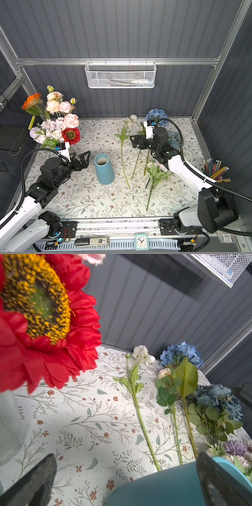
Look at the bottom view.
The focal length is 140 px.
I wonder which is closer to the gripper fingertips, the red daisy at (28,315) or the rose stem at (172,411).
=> The red daisy is nearest.
